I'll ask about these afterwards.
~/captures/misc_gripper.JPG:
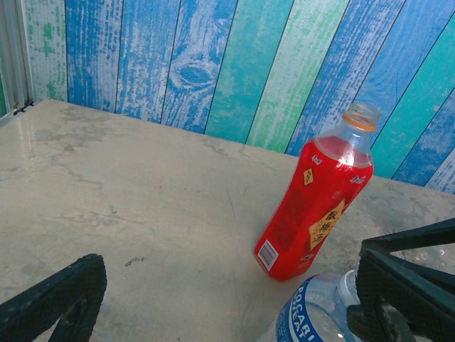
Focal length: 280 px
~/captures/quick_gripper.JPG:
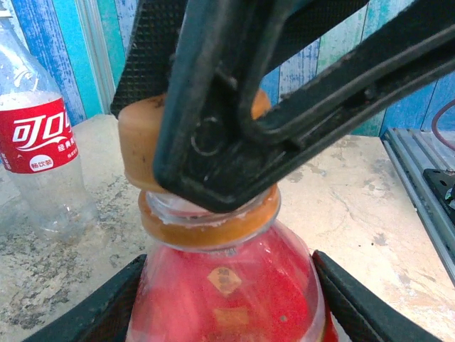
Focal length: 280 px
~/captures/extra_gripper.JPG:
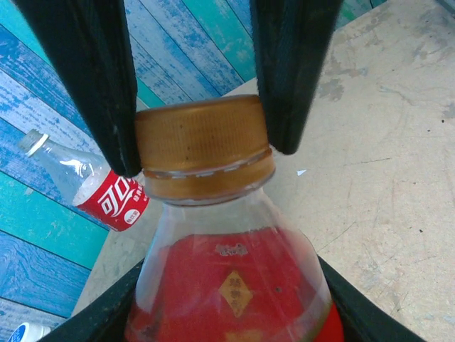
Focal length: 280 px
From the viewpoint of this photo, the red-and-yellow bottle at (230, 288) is 59 millimeters away.
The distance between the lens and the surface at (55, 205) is 576 millimeters.
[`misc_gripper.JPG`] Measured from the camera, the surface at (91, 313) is 88 millimeters away.
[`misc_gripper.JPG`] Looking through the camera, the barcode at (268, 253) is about 329 millimeters away.
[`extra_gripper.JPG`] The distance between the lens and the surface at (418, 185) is 269 millimeters.
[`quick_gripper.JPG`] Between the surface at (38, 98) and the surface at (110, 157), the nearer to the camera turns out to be the surface at (38, 98).
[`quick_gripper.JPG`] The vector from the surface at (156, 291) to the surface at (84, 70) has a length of 781 millimeters.
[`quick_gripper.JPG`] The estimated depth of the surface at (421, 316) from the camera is 249 millimeters.
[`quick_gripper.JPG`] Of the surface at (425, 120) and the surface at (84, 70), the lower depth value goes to the surface at (425, 120).
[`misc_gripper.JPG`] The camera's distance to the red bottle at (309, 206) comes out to 273 millimeters.
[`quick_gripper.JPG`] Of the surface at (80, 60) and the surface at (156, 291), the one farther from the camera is the surface at (80, 60).
